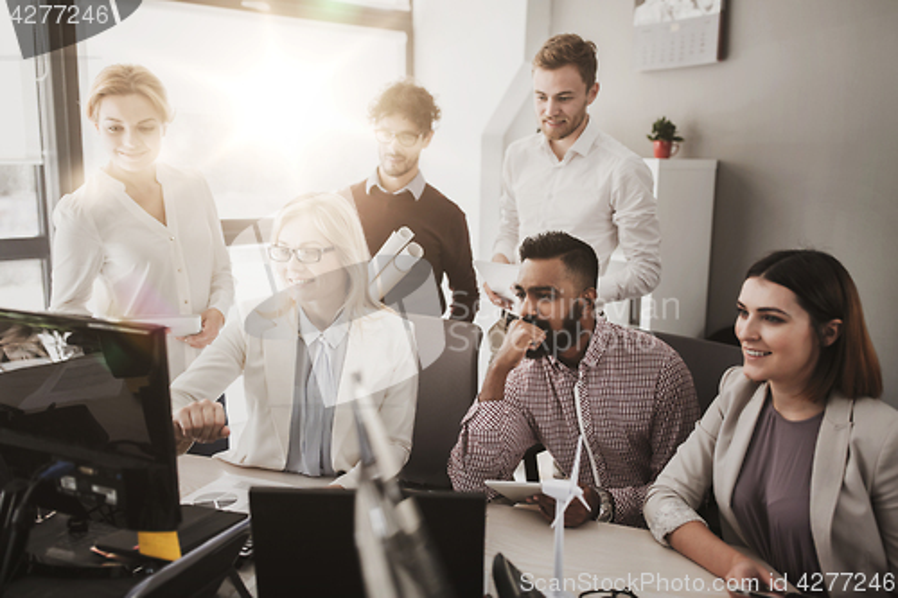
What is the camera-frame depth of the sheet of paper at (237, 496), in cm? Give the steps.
Edges: (182, 503), (284, 484)
Real span across the line of sight ~ 21.3 cm
Span in the image = sqrt((284 - 182)**2 + (503 - 484)**2) = 104 px
Focal length ~ 680 px
Distance = focal length * real span / span in the image = 680 * 21.3 / 104 = 139.3 cm
